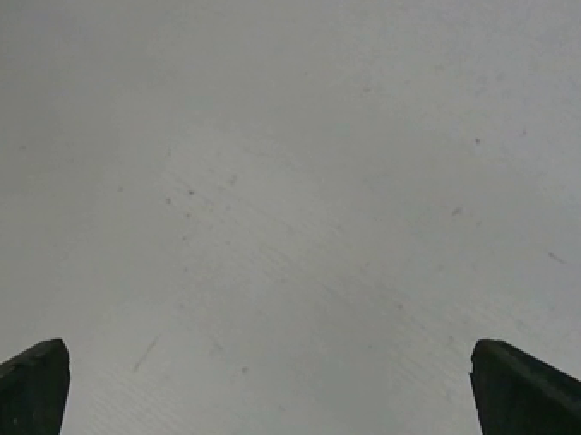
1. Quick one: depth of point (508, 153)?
416 mm
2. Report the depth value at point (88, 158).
465 mm
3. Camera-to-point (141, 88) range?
476 mm
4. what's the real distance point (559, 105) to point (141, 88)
277 mm
